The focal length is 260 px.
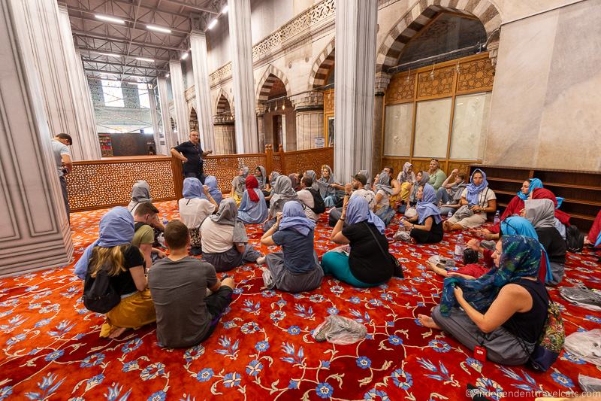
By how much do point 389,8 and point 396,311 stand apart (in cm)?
689

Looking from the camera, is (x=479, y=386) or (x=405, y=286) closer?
(x=479, y=386)

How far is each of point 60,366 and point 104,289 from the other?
54 cm

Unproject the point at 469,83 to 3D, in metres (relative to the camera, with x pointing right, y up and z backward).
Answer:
(3.63, 2.50, -5.62)

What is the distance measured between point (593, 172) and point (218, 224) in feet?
16.9

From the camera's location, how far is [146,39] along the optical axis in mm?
13383

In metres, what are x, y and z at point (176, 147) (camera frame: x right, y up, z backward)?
(-2.44, 1.03, -5.14)

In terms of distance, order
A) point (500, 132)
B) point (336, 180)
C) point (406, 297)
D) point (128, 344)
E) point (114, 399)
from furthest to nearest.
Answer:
1. point (336, 180)
2. point (500, 132)
3. point (406, 297)
4. point (128, 344)
5. point (114, 399)

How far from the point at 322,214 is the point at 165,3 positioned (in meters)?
11.3

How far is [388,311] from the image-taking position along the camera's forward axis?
6.93 feet

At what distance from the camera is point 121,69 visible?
1844 cm

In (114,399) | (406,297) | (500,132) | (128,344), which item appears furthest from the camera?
(500,132)

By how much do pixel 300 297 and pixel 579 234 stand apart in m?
3.65

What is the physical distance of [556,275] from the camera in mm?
2426

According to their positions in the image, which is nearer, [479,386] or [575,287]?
[479,386]

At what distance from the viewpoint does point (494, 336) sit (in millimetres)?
1557

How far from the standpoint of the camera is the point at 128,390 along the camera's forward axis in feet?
4.72

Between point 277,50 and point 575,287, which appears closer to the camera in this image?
point 575,287

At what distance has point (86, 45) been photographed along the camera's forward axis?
1330cm

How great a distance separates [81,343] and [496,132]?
632 cm

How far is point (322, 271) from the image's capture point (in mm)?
2480

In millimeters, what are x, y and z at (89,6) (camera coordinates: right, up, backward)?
(-7880, 7222, -9758)

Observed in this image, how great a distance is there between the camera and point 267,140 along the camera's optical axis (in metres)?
15.2
